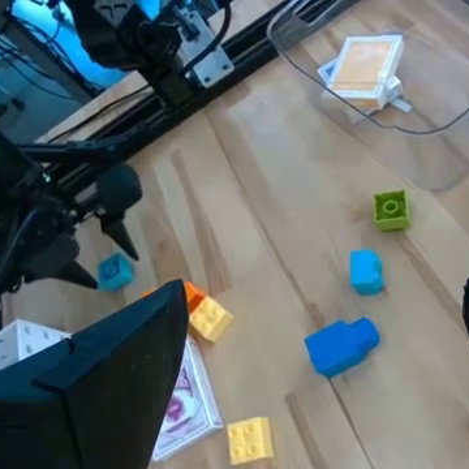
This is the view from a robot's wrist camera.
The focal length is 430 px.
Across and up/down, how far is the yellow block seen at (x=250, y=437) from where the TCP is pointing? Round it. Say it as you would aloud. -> five centimetres left, then twenty-three centimetres down
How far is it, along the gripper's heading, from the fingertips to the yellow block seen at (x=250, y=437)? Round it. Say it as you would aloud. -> eighteen centimetres
